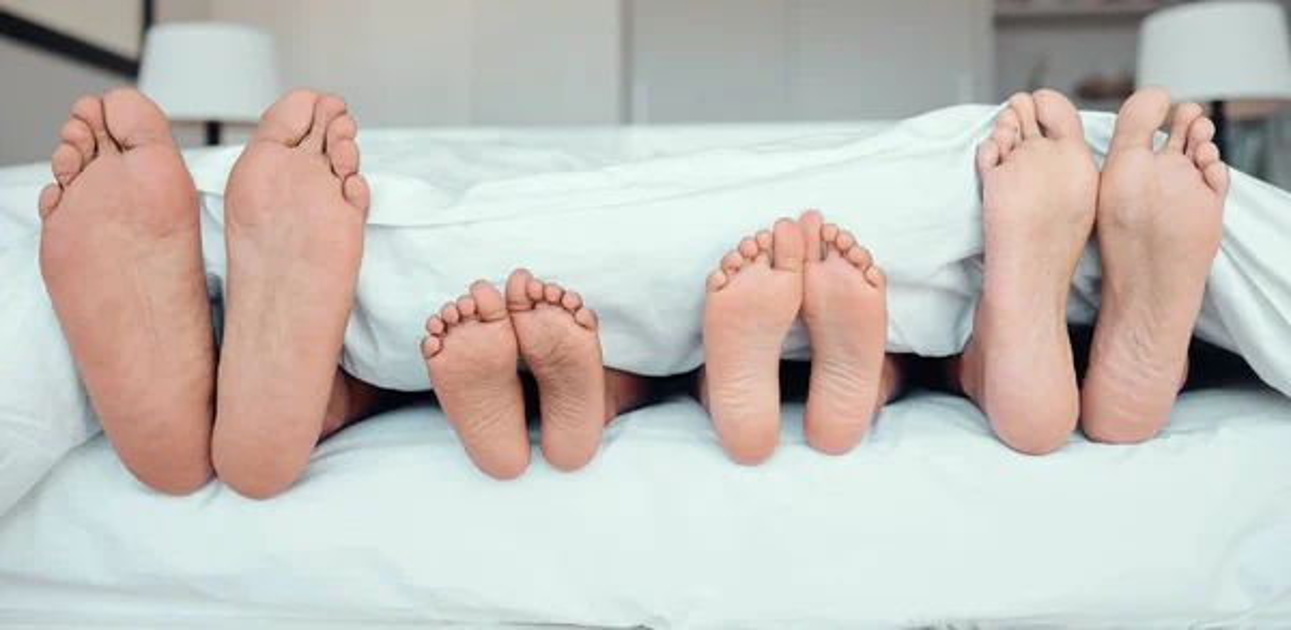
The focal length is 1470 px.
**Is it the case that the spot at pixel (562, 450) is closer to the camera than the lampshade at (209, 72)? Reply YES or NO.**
YES

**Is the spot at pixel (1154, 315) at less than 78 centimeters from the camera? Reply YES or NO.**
NO

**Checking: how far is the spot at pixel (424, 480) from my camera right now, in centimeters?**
~126.7 centimeters

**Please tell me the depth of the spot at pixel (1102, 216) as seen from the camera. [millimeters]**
~1297 millimeters

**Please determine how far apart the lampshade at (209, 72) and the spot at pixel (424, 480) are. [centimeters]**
~221.1 centimeters

